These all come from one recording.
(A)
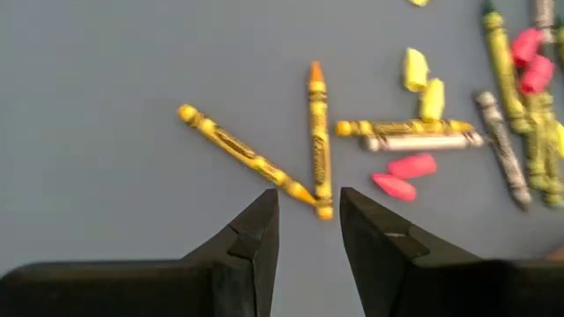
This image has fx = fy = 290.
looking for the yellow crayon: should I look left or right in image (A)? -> left
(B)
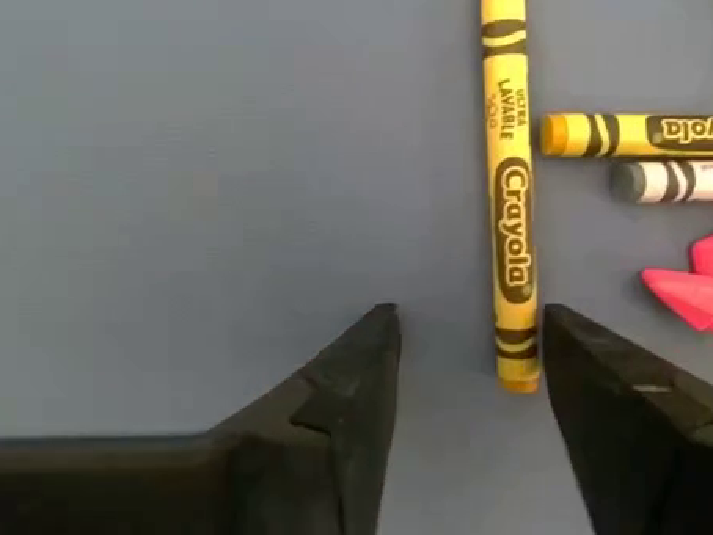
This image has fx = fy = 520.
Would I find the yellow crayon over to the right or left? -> right
